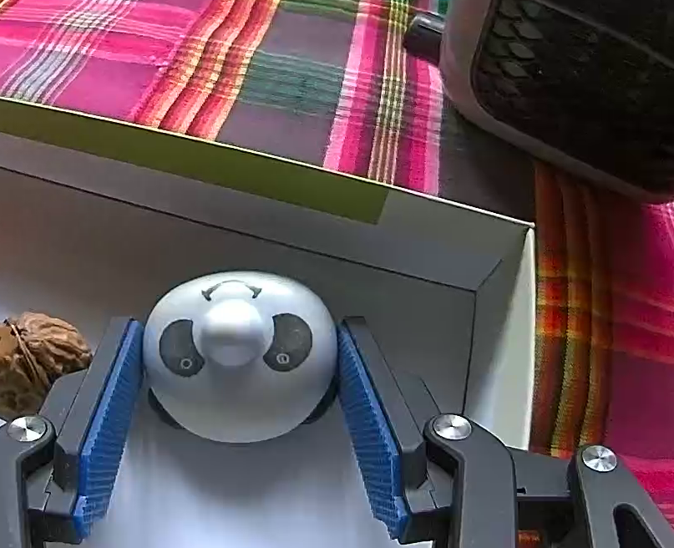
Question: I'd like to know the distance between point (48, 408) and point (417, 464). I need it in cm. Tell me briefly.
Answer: I get 6.4 cm.

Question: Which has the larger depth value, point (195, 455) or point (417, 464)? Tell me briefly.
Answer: Point (195, 455).

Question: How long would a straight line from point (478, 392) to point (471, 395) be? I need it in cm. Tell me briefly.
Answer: approx 0.5 cm

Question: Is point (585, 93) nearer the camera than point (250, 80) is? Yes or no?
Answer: yes

